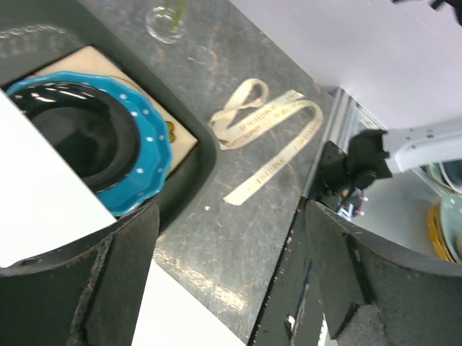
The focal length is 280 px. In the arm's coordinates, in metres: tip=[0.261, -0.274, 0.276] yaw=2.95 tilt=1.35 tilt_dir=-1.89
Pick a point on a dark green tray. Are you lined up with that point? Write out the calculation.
Dark green tray: pixel (40, 32)
Where the gripper would land, going straight down: (139, 266)
Error right in the image: about -0.180 m
Error up in the image: about 0.305 m
Image right, in the arm's axes = (cos(yaw), sin(yaw)) = (cos(2.95), sin(2.95)) = (-0.982, 0.190)
Image up, in the arm's axes = (-sin(yaw), cos(yaw)) = (-0.190, -0.982)
Move = error right * image right + error up * image up = -0.180 * (-0.982, 0.190) + 0.305 * (-0.190, -0.982) = (0.119, -0.334) m
Goal = tip + move = (0.261, -0.274) + (0.119, -0.334) = (0.380, -0.608) m
Length of the move = sqrt(0.119^2 + (-0.334)^2) = 0.355 m
Lined up (within 0.02 m)? 0.355 >= 0.02, so no
